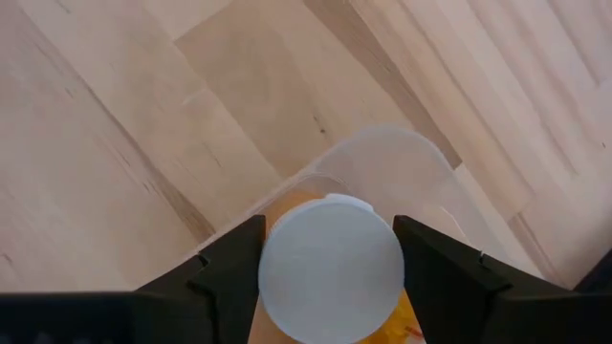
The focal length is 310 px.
What's the range from the camera to the white-capped bottle at 332,266? Reply in plain English. Answer: The scene depth at the white-capped bottle at 332,266 is 8.8 centimetres.
